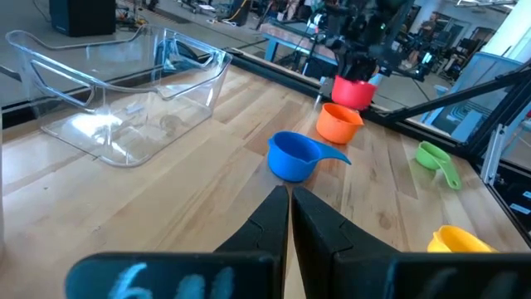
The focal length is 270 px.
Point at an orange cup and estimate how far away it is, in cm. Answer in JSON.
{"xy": [340, 121], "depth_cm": 50.4}
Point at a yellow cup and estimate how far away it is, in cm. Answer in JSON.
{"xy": [452, 240], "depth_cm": 34.1}
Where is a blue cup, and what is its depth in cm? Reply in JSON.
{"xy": [292, 171], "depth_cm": 37.6}
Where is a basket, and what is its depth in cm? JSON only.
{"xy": [172, 73], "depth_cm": 57.8}
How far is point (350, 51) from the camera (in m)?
0.505
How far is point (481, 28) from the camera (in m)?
3.585
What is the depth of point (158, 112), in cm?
33.9
